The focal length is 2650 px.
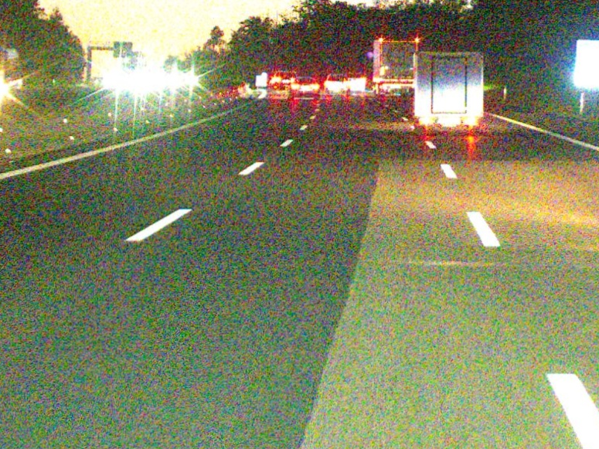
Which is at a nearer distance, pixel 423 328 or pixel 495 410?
pixel 495 410

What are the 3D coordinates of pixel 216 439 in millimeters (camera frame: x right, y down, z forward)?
(-360, 928, 11606)

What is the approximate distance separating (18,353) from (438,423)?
373cm

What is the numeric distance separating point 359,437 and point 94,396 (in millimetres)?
1918

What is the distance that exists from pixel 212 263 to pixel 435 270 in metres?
2.04

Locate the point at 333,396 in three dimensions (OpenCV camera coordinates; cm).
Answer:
(17, 85, 1333)

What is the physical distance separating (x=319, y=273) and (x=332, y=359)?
21.4 feet

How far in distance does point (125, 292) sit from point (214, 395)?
20.1 feet

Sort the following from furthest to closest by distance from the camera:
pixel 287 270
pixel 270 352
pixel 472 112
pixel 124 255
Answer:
pixel 472 112 → pixel 124 255 → pixel 287 270 → pixel 270 352

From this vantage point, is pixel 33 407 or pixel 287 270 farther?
pixel 287 270

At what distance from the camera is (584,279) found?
20996 mm

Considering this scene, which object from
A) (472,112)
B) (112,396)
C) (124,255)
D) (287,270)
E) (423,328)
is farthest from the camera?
(472,112)

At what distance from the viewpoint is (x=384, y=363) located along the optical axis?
48.3 feet

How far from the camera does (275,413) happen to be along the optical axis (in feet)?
41.0

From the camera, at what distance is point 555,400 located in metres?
13.0

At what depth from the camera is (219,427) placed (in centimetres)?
1195

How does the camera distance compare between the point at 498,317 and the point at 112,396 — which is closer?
the point at 112,396

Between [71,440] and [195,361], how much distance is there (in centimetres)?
330

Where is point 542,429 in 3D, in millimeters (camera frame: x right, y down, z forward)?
(1096, 917, 11931)

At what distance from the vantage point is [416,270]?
21942mm

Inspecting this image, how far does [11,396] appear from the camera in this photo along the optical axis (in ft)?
42.8

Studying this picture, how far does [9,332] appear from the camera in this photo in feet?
54.1

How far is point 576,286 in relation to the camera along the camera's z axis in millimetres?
20435
